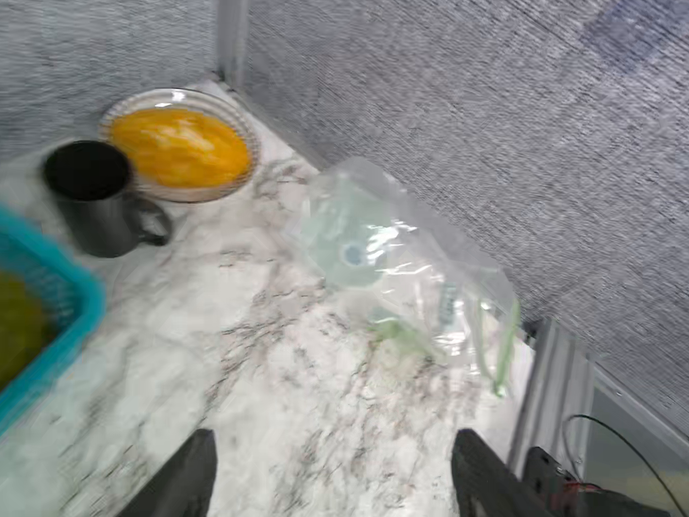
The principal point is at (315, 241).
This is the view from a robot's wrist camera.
From the gripper camera's point of view, where exactly is the black mug? Please answer with x, y, z in cm using the axes x right, y up, z backward.
=> [-25.1, 7.5, -35.6]
